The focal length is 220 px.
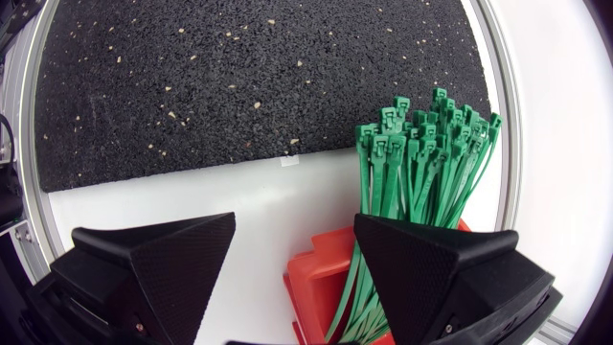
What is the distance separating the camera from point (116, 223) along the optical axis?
0.137 m

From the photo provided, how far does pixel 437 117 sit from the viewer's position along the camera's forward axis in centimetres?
10.4

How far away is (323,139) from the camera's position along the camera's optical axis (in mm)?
166

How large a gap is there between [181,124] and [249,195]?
2.98 inches

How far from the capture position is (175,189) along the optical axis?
0.151 metres

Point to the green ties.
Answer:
[412, 164]

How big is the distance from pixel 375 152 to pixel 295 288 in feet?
0.274

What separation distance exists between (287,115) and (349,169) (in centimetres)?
7.0

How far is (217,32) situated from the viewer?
0.457 feet

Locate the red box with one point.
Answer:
(316,278)

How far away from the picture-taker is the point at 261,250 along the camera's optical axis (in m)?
0.175

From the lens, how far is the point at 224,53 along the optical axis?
0.143m

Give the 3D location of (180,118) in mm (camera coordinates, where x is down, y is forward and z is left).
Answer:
(-31, 140, 85)

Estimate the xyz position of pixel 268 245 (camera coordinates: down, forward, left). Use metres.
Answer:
(0.072, 0.176, 0.025)

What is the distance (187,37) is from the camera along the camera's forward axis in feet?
0.439

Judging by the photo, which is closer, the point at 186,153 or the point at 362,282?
the point at 362,282

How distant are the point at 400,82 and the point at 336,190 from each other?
0.118 meters

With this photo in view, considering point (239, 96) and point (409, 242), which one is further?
point (239, 96)

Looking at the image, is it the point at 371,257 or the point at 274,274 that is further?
the point at 274,274
